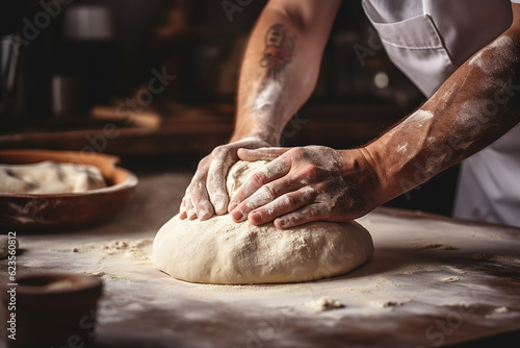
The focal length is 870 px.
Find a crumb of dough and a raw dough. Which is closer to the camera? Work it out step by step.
Crumb of dough: pixel (323, 304), depth: about 102.1 cm
Raw dough: pixel (257, 247), depth: about 113.5 cm
Compare the depths: 102.1 < 113.5
Closer: crumb of dough
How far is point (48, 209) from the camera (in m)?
1.310
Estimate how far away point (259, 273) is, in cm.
111.6
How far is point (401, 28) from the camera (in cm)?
146.0
